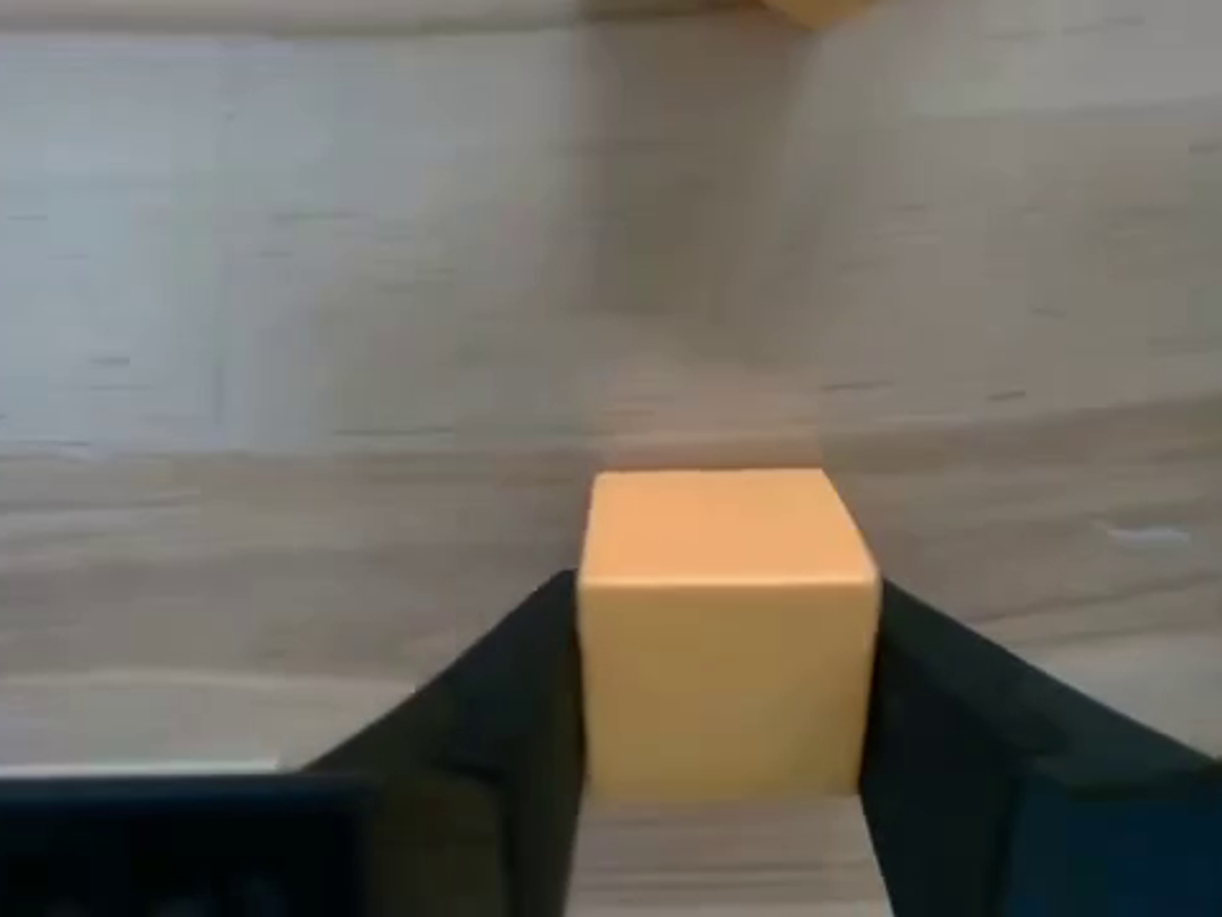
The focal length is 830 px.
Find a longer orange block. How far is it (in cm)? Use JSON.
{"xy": [729, 574], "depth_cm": 8.5}
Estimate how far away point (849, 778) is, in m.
0.091
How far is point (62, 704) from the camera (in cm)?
13.2
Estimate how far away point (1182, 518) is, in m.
0.111
